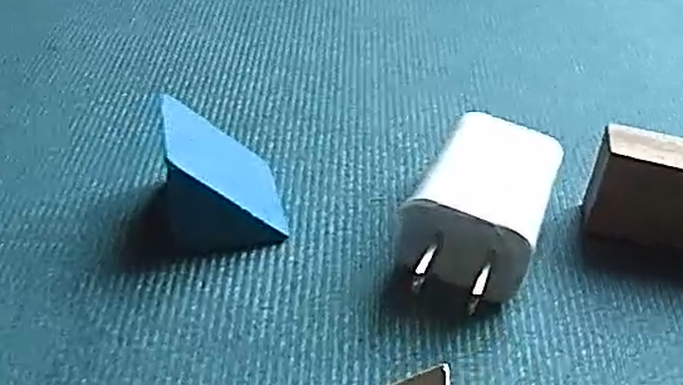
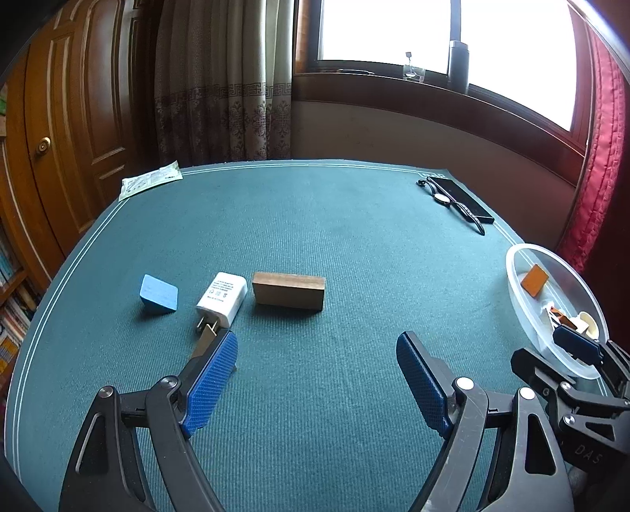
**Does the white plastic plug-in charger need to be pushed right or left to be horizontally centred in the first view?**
left

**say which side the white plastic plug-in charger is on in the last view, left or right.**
left

